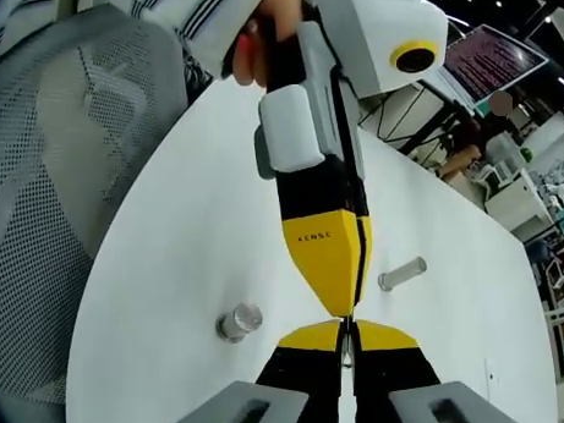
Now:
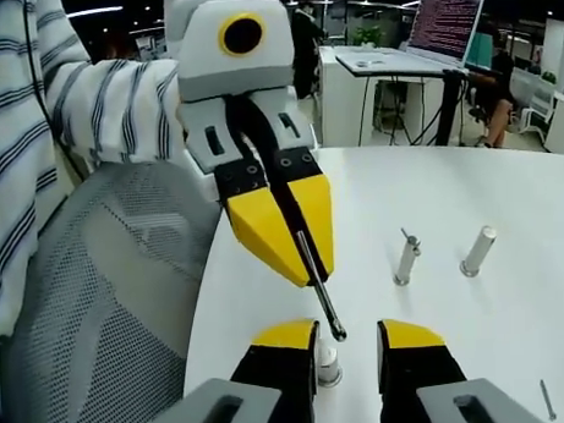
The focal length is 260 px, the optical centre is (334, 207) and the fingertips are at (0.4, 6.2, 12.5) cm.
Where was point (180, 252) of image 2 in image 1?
[127, 131]
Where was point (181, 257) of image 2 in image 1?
[126, 137]
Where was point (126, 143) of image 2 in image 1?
out of view
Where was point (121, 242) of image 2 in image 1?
[74, 91]
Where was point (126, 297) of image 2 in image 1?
[55, 165]
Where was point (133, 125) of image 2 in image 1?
out of view
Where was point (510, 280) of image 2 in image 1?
[415, 311]
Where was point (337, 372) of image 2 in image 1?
[244, 331]
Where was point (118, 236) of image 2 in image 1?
[74, 88]
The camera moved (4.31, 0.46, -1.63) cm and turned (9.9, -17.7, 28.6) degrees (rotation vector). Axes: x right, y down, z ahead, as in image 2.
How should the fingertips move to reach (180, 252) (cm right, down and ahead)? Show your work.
Match in image 1: (127, 131)
Lens distortion: too large to triangulate
Depth by eye ≈ 28.8 cm
Right of the camera ≈ -19.7 cm
Down from the camera ≈ 5.7 cm
From the fingertips = (right, down, depth) - fingertips = (-19.7, 5.7, 28.8) - (0.4, 6.2, 12.5) = (-20.1, -0.5, 16.3) cm
Between the fingers? no
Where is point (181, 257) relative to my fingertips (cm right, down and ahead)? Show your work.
Match in image 1: (126, 137)
Lens distortion: too large to triangulate
Depth by eye ≈ 28.7 cm
Right of the camera ≈ -19.5 cm
Down from the camera ≈ 6.4 cm
From the fingertips = (right, down, depth) - fingertips = (-19.5, 6.4, 28.7) - (0.4, 6.2, 12.5) = (-19.9, 0.2, 16.2) cm
Between the fingers? no
